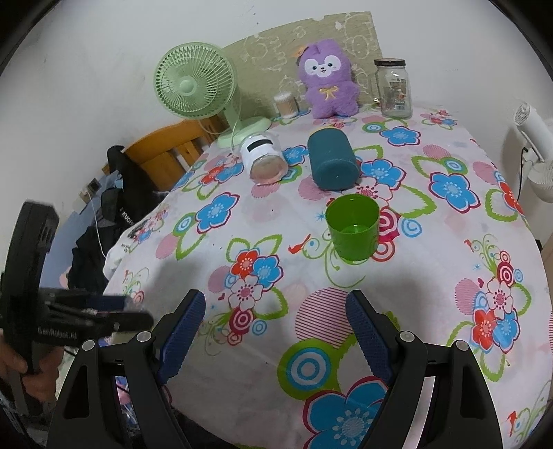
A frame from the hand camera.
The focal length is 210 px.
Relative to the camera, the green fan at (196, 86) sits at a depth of 0.372 meters.
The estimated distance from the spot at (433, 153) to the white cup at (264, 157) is 0.281 meters.
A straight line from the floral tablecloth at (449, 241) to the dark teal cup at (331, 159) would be 0.170 meters long.
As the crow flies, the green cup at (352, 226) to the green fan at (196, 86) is 0.448 meters.
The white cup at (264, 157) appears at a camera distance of 0.298 meters.
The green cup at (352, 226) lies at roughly 0.221 meters from the camera.
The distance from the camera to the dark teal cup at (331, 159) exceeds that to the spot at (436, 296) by 0.099 meters.
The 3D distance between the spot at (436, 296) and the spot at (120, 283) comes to 0.479 meters.
